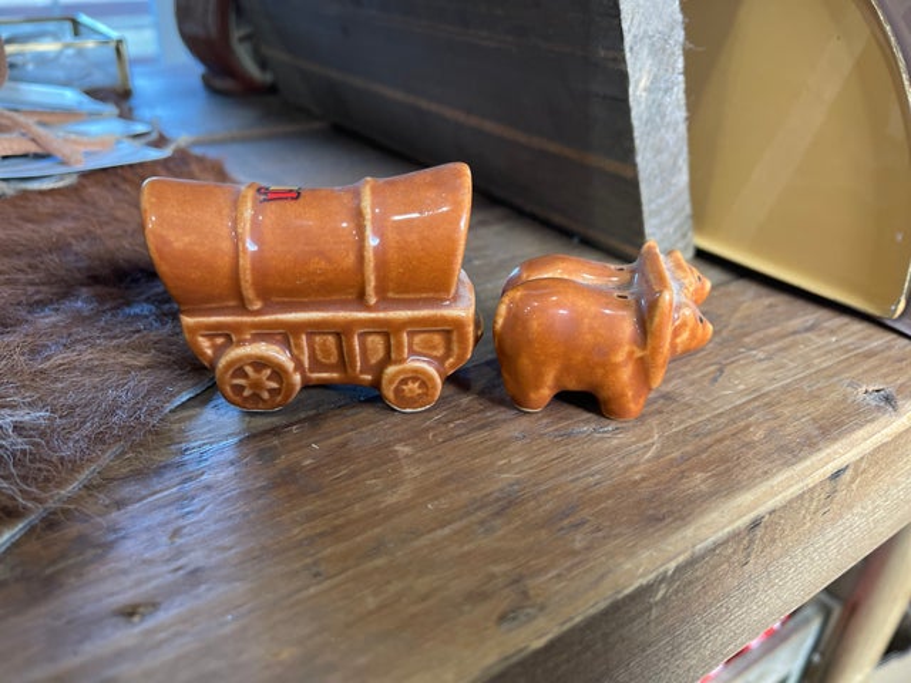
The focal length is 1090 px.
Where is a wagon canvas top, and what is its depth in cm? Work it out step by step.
Location: (311, 241)
Edges: (148, 244), (464, 235)
Apparent size = sqrt((464 - 148)^2 + (244 - 235)^2) = 316 px
True size: about 7.4 cm
Depth = focal length * true size / apparent size = 1090 * 7.4 / 316 = 25.5 cm
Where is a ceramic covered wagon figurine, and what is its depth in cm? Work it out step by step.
Location: (319, 283)
Edges: (157, 266), (473, 298)
Apparent size = sqrt((473 - 157)^2 + (298 - 266)^2) = 318 px
True size: about 7.5 cm
Depth = focal length * true size / apparent size = 1090 * 7.5 / 318 = 25.7 cm
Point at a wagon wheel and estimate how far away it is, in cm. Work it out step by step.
Location: (258, 376)
Edges: (215, 372), (299, 382)
Apparent size = sqrt((299 - 215)^2 + (382 - 372)^2) = 85 px
True size: about 2.1 cm
Depth = focal length * true size / apparent size = 1090 * 2.1 / 85 = 26.9 cm
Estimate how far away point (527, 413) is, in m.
0.283
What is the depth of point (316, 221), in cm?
25.5
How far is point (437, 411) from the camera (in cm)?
28.3
